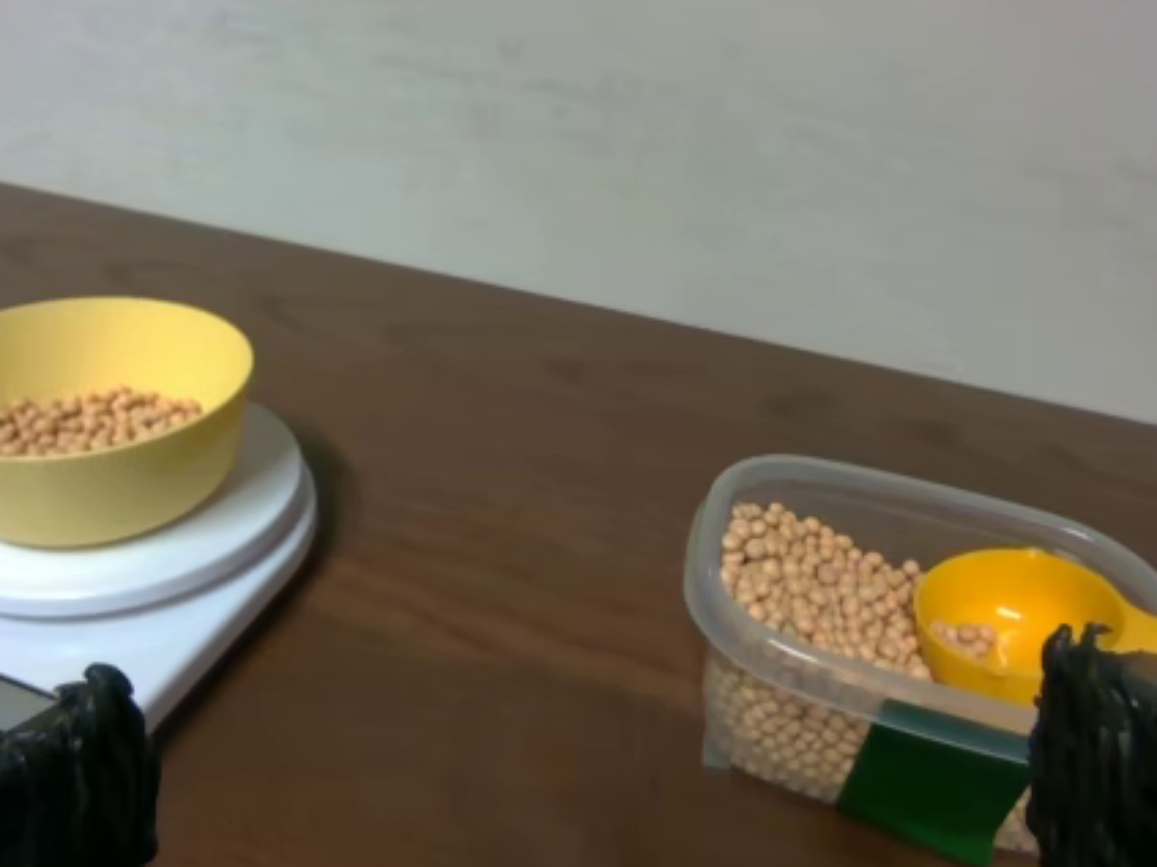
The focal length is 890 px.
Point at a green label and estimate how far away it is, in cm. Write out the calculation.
Position in the image: (939, 769)
Edges: (866, 746), (1010, 806)
Apparent size = sqrt((1010 - 866)**2 + (806 - 746)**2) = 156 px
Actual size ~ 4.5 cm
Distance from the camera = focal length * actual size / apparent size = 890 * 4.5 / 156 = 25.7 cm
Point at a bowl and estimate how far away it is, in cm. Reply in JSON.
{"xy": [45, 351], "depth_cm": 34.3}
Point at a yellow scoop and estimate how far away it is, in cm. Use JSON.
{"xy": [1018, 592], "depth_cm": 31.4}
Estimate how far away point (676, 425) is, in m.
0.491
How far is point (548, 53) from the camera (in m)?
0.556
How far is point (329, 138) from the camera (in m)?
0.615
